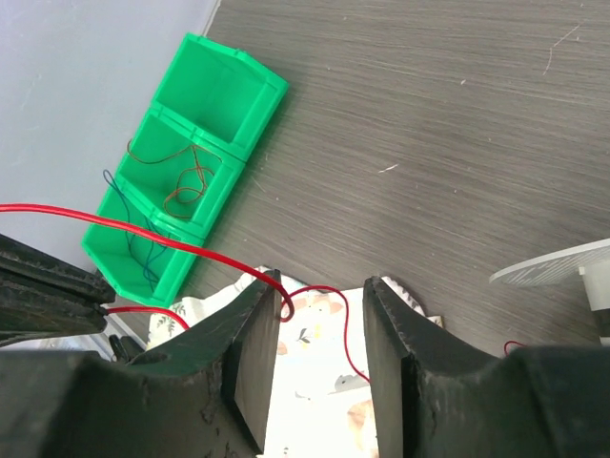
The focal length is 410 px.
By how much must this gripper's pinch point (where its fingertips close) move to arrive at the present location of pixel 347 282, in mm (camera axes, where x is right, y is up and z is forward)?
(44, -43, 328)

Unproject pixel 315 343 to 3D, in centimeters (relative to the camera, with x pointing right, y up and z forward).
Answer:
(1.2, -12.6, 45.0)

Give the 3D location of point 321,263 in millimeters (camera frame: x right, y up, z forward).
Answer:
(21, -42, 500)

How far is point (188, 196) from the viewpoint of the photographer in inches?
25.75

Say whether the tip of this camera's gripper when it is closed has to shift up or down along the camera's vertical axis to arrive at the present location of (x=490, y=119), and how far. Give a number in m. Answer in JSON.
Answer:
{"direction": "up", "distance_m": 0.134}

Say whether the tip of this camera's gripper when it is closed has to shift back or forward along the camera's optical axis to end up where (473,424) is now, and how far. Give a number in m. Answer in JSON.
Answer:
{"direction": "back", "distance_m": 0.102}

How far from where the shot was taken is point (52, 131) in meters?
0.686

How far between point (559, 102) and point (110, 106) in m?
0.686

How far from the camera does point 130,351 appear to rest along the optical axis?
2.130ft

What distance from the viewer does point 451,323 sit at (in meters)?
0.403

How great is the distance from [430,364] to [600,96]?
0.420 metres

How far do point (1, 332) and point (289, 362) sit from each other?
347 mm

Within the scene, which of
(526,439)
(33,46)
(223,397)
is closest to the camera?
(526,439)

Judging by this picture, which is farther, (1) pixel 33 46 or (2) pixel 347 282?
(1) pixel 33 46

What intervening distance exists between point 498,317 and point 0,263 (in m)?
0.382

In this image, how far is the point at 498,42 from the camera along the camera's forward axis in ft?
1.417

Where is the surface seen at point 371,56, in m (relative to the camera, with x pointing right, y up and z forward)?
(0.085, 0.218, 0.519)

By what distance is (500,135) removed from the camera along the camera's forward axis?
41.2 cm

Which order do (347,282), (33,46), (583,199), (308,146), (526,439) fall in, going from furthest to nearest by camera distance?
(33,46) > (308,146) > (347,282) > (583,199) > (526,439)

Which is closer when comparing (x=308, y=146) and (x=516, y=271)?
(x=516, y=271)

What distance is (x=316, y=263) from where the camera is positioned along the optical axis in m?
0.504

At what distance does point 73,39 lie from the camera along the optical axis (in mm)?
657

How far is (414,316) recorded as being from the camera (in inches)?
3.98

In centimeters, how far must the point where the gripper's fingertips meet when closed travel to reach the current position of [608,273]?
19.7

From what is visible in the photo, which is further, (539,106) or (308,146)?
(308,146)

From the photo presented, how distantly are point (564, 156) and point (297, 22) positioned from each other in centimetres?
41.2

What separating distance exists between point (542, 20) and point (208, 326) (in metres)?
0.476
